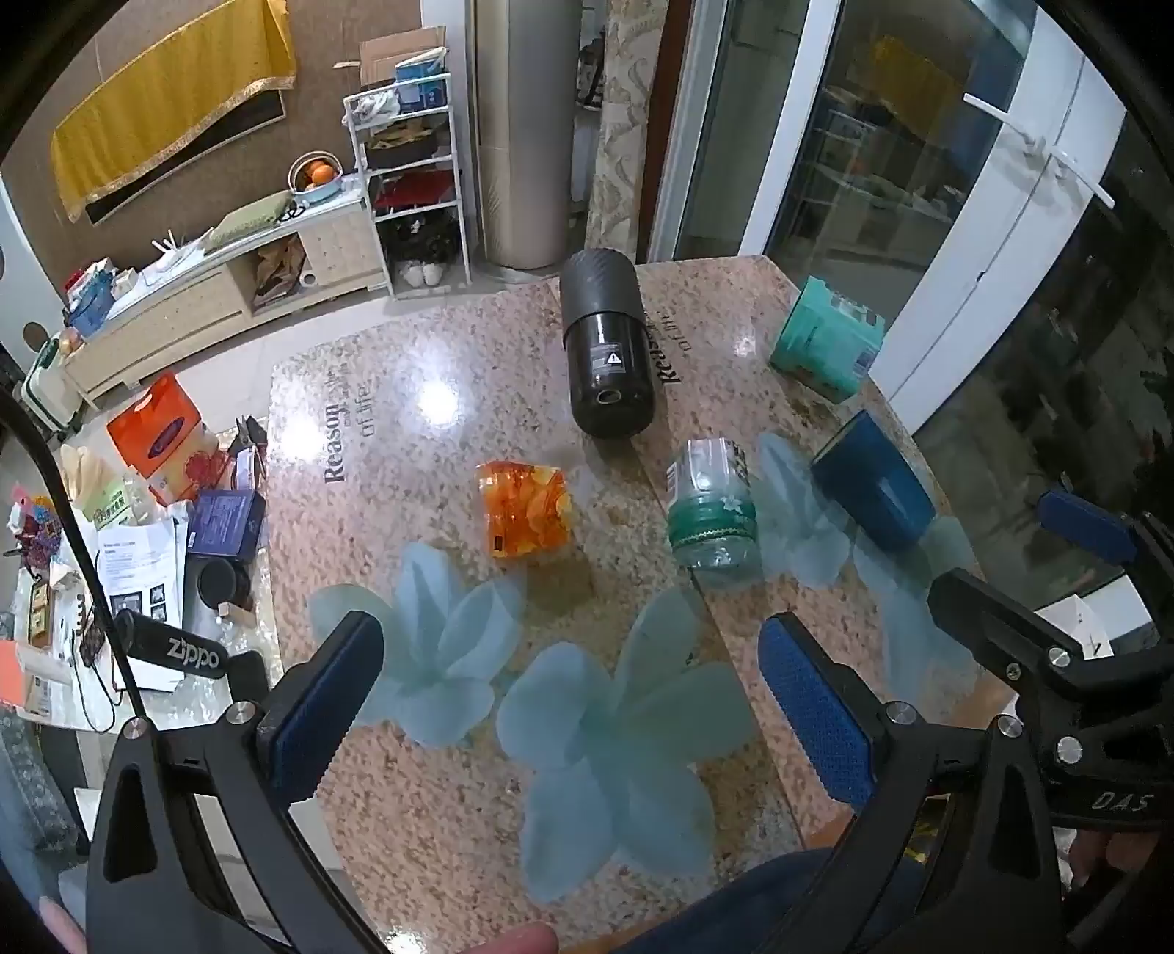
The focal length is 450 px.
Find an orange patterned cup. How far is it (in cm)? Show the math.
Position in the image: (525, 509)
Edge pixels: (519, 461), (532, 555)
Apparent span = sqrt((532 - 519)^2 + (555 - 461)^2) = 95 px
True span: about 6.2 cm
Depth = focal length * true span / apparent span = 450 * 6.2 / 95 = 29.4 cm
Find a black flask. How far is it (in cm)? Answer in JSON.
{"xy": [607, 349], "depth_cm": 33.1}
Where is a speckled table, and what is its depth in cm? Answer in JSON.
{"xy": [456, 845], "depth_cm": 22.5}
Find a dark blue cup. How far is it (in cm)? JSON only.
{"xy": [874, 489], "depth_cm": 31.8}
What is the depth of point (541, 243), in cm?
150.3
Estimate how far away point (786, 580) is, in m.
0.33
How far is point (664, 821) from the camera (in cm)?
24.1
